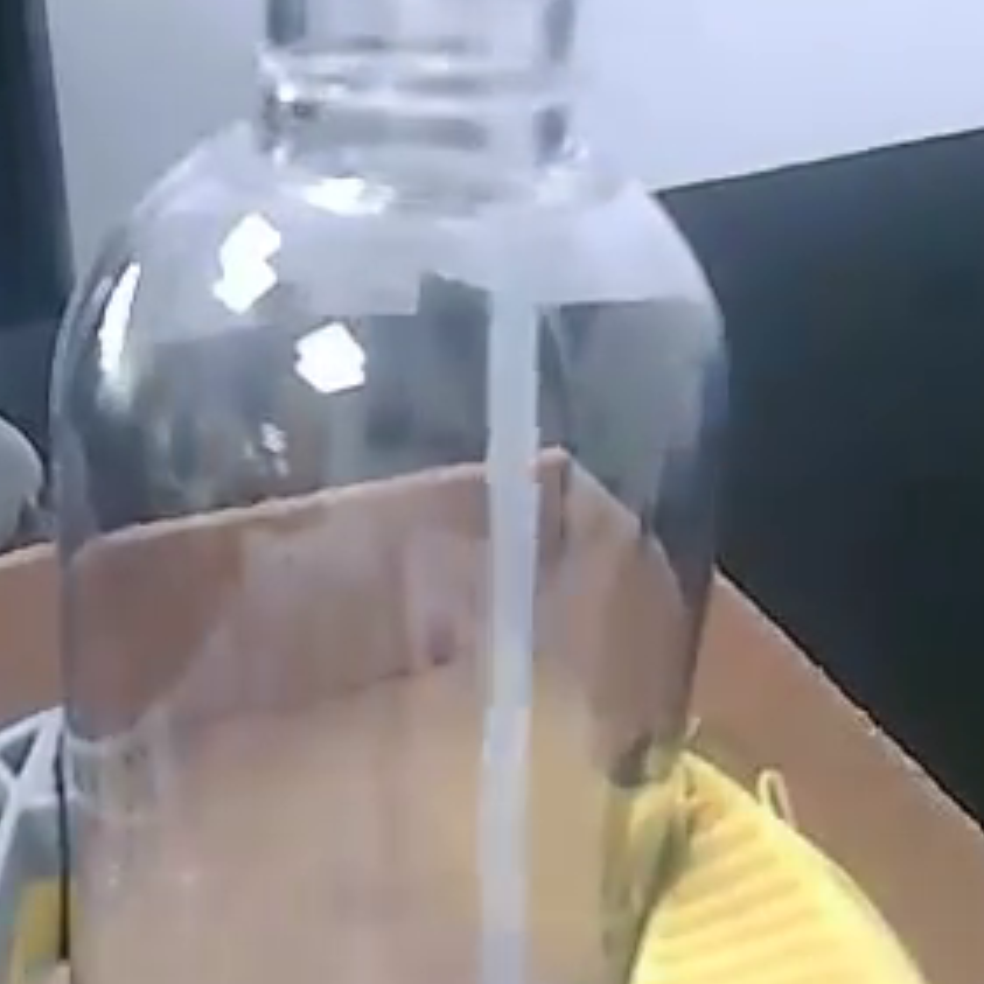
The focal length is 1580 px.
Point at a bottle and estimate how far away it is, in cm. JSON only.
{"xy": [390, 376], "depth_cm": 8.7}
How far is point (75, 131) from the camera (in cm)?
180.7
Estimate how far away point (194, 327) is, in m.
0.09
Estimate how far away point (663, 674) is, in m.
0.10
